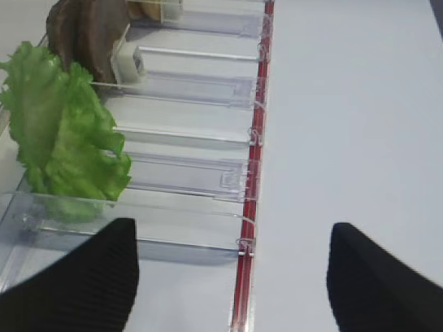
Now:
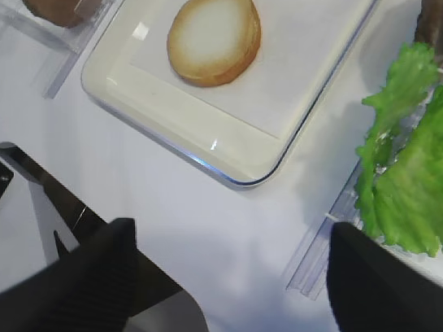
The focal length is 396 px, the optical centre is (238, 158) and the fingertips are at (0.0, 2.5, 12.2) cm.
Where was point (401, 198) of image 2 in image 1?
[65, 168]
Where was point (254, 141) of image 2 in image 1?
out of view
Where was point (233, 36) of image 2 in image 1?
out of view
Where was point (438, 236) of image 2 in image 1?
[99, 188]
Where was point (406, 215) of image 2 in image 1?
[73, 183]
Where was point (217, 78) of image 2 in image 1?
out of view
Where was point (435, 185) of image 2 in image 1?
[80, 139]
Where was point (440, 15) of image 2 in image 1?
[61, 40]
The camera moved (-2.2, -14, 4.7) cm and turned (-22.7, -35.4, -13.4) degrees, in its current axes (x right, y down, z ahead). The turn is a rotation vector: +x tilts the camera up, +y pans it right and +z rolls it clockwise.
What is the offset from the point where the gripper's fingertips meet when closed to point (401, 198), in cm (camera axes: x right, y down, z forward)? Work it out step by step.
Match in image 1: (65, 168)
Lens distortion: small
With the camera's turn undone = (65, 168) rotated by (22.7, 35.4, 13.4) degrees = (341, -8)
Shift in y = -8 − 198 = -206 px
Pixels from centre = -8 − 158 = -166 px
Depth = (focal length × move down − pixels from centre × move ahead) / shift = (396 × (-14) − (-166) × 4.7) / (-206) = (-5544 − (-780.2)) / (-206) = -4763.8 / (-206) = 23.1 cm
Right of the camera = (x − centre x) × depth / focal length = (401 − 238) × 23.1 / 396 = 9.5 cm
Down from the camera = (y − centre y) × depth / focal length = (198 − 158) × 23.1 / 396 = 2.3 cm
Offset = (right, down, depth) − fingertips = (9.5, 2.3, 23.1) − (0.0, 2.5, 12.2) = (9.5, -0.2, 10.9) cm
Between the fingers? no
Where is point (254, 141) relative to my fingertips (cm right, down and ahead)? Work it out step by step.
Match in image 1: out of view, so can't triangulate
Depth by eye ≈ 33.4 cm
Right of the camera = (x − centre x) × depth / focal length = (254 − 238) × 33.4 / 396 = 1.3 cm
Down from the camera = (y − centre y) × depth / focal length = (141 − 158) × 33.4 / 396 = -1.4 cm
Offset = (right, down, depth) − fingertips = (1.3, -1.4, 33.4) − (0.0, 2.5, 12.2) = (1.3, -3.9, 21.2) cm
Between the fingers? no
